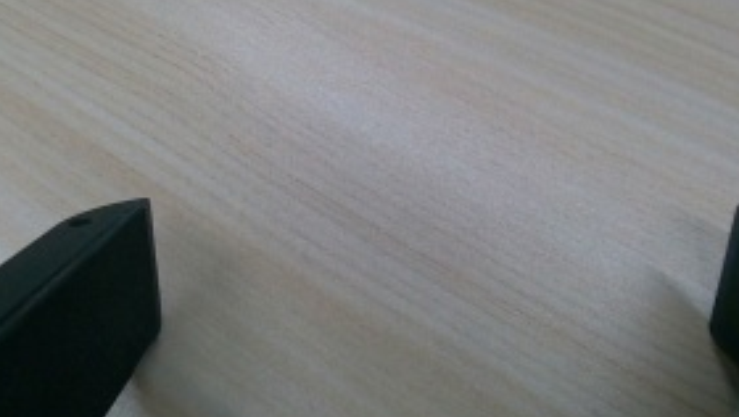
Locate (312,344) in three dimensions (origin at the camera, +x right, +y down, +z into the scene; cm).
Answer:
(-1.0, 2.3, 9.9)

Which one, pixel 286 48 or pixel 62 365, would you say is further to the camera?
pixel 286 48

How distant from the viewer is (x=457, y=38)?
0.408ft

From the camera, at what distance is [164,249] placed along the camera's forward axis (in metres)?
0.11

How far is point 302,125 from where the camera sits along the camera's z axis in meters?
0.12

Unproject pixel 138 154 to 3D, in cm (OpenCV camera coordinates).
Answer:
(-4.6, -1.1, 11.4)

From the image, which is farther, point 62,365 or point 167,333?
point 167,333

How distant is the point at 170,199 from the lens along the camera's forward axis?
0.361 feet

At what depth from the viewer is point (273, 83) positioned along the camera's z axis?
120mm

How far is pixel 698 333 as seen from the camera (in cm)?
9.9

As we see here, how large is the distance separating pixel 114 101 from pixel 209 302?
49 mm

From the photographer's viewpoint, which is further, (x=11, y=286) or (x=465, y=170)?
(x=465, y=170)

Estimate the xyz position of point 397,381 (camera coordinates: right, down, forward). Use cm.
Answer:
(0.5, 2.9, 9.7)

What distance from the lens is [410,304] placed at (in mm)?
102

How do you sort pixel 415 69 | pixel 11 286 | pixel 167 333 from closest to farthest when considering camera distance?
1. pixel 11 286
2. pixel 167 333
3. pixel 415 69

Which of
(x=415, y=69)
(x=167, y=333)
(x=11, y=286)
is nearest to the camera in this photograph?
(x=11, y=286)

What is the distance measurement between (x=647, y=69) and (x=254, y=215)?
0.289 feet

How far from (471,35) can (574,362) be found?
71mm

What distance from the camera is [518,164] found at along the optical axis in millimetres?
112

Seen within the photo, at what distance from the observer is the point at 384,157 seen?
0.11 metres

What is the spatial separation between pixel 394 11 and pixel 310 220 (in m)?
0.05

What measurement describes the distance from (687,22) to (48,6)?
0.477ft

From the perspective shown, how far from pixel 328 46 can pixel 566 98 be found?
0.170ft
